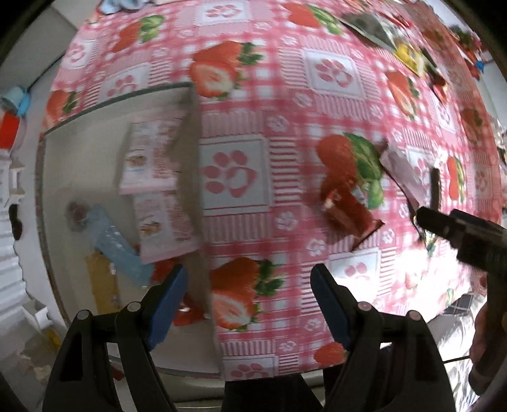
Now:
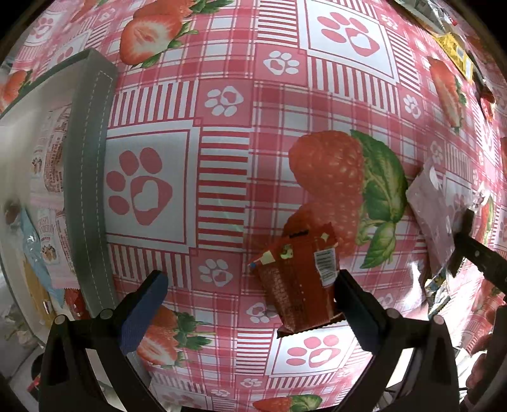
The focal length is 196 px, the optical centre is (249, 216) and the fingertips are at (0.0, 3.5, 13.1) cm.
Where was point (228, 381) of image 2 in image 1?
[295, 327]
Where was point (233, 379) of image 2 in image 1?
[298, 323]
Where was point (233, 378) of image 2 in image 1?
[299, 322]
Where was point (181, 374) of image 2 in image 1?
[255, 332]
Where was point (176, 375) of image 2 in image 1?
[250, 337]
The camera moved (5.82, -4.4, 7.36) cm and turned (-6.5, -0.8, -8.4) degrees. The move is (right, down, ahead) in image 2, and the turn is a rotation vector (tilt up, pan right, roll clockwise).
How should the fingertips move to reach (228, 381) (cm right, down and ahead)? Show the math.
Match in image 1: (295, 327)
Lens distortion: too large to triangulate
Depth ≈ 13.7 cm
Right of the camera ≈ -2.0 cm
Down from the camera ≈ 15.9 cm
Offset = (right, down, depth) − fingertips = (-2.0, 15.9, 13.7) − (0.0, 3.5, 13.1) = (-2.0, 12.4, 0.6) cm
Would closing now pinch that exact spot? no
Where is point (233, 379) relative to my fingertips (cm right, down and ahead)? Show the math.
Match in image 1: (298, 323)
Lens distortion: too large to triangulate
Depth ≈ 13.6 cm
Right of the camera ≈ -1.6 cm
Down from the camera ≈ 15.4 cm
Offset = (right, down, depth) − fingertips = (-1.6, 15.4, 13.6) − (0.0, 3.5, 13.1) = (-1.6, 11.9, 0.5) cm
Would closing now pinch that exact spot? no
